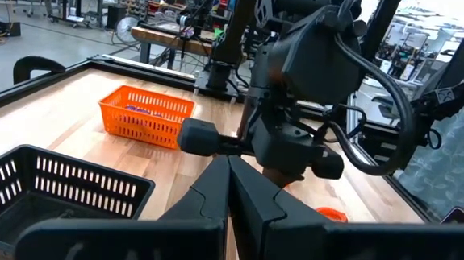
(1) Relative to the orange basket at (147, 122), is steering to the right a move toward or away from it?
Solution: away from
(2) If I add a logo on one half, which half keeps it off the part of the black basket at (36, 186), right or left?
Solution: right
